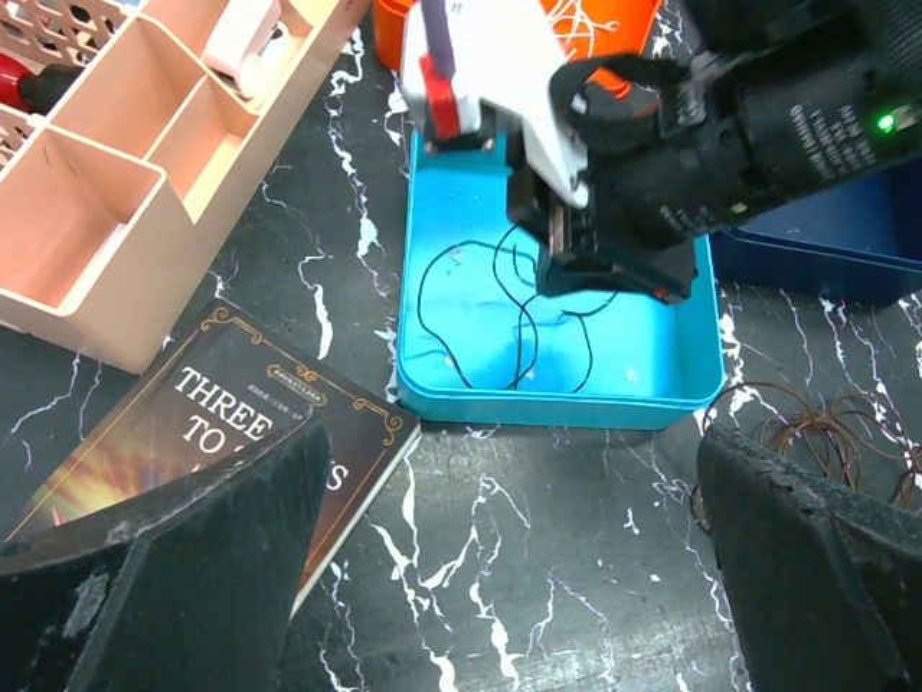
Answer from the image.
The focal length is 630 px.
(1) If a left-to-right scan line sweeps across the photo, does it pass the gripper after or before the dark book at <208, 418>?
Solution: after
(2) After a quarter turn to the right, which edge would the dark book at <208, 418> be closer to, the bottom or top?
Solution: top
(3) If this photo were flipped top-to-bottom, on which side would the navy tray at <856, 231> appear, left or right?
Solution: right
